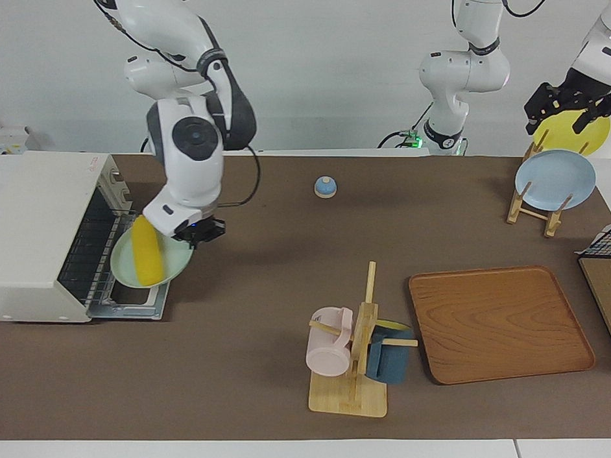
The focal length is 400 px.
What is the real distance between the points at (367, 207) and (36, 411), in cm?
89.3
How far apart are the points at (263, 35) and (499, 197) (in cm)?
107.2
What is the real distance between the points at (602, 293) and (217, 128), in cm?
97.0
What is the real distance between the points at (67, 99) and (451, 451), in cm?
195.1
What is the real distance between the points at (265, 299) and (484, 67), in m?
0.86
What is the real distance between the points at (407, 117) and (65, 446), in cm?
175.9
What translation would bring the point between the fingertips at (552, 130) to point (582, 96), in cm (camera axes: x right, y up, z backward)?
0.1, 3.5, 8.4
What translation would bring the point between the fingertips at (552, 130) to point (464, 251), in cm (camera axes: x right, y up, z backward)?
-5.5, -24.1, -29.6
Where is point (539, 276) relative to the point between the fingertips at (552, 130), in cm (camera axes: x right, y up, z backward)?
12.2, -30.1, -25.7
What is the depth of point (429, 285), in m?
0.98
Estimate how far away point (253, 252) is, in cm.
103.8
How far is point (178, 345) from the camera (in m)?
0.89
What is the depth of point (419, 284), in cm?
97.9
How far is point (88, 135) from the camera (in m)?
1.92
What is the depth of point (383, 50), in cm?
162.6
